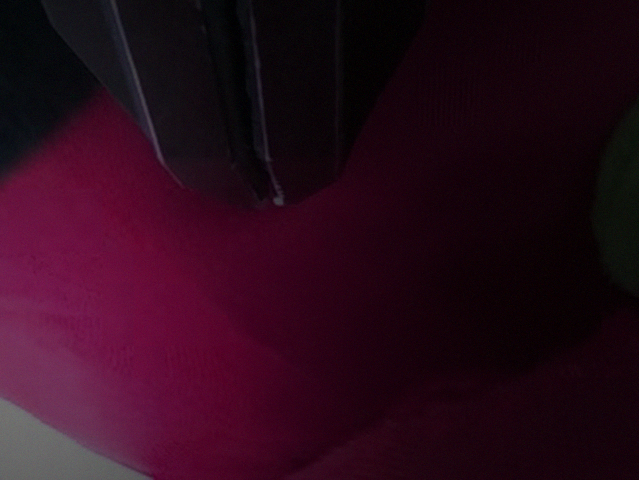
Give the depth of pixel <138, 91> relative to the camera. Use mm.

approximately 68 millimetres

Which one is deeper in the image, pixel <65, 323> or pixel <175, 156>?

pixel <65, 323>

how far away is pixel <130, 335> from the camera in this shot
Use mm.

approximately 125 millimetres

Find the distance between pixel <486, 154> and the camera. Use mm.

approximately 102 millimetres

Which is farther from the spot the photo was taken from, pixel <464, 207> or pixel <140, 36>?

pixel <464, 207>

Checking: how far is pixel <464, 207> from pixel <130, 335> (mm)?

approximately 58 millimetres

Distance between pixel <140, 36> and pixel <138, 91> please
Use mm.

approximately 6 millimetres

